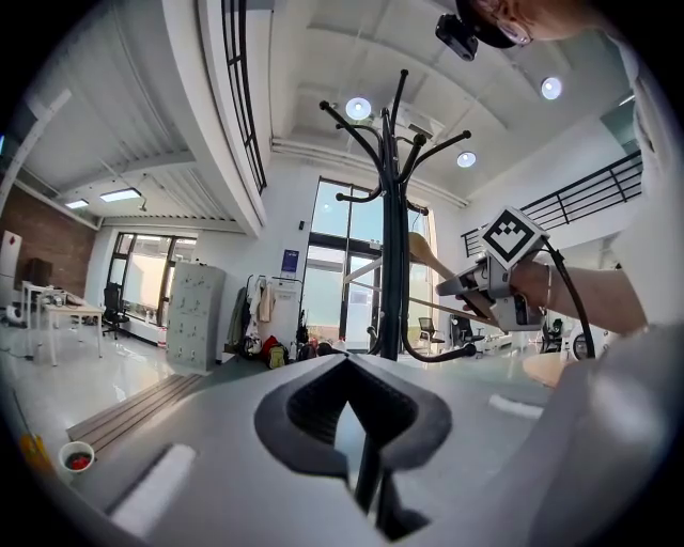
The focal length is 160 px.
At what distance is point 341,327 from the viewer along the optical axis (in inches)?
135.78

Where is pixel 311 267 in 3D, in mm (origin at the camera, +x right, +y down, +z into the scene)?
(-723, -123, 3515)

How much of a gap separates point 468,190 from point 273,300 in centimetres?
639.2

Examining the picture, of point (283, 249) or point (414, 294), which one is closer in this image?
point (283, 249)

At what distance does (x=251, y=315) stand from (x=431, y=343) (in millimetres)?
4301

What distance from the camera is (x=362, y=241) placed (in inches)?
156.67

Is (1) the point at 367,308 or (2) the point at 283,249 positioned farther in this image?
(1) the point at 367,308

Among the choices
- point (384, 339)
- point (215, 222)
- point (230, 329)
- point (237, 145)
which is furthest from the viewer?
point (215, 222)

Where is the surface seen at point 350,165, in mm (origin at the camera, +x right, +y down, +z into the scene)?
(150, -2822, 3736)

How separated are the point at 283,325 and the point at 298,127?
16.779ft

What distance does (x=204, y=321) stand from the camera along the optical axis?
2178 mm

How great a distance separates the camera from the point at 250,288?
103.80 inches

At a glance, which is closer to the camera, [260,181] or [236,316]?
[236,316]

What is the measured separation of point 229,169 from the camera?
4.708 feet

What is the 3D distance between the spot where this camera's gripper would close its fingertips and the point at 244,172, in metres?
2.472

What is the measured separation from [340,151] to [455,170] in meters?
3.804

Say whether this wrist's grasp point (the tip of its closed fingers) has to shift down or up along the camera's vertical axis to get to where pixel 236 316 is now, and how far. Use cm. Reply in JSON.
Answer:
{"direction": "down", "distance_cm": 71.7}

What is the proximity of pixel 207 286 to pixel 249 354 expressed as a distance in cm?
137.3

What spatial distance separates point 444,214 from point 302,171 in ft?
14.390

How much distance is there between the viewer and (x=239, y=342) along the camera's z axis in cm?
246.7

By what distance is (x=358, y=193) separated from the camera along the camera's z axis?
425.5cm

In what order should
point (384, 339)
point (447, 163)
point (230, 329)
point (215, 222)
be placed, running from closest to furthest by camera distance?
point (384, 339) < point (230, 329) < point (215, 222) < point (447, 163)

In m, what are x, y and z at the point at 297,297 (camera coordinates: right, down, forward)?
(-0.903, 0.475, 3.036)

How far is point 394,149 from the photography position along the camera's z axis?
35.6 centimetres

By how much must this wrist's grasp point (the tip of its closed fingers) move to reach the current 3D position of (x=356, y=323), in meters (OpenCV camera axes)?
(0.275, 1.112, 3.529)

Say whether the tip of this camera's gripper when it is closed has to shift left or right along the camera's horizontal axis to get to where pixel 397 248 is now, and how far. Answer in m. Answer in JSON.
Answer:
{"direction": "right", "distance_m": 0.093}

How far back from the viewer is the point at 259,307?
2.563m
